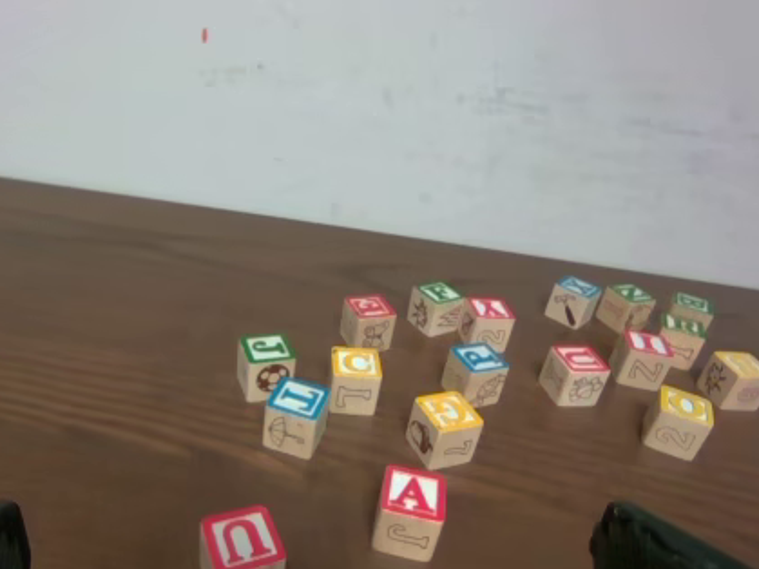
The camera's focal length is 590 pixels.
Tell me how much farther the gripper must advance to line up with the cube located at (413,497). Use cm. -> About 14.5cm.
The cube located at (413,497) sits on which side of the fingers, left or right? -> right
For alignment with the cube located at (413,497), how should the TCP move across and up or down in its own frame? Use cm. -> 5.2cm right / 12.3cm down.
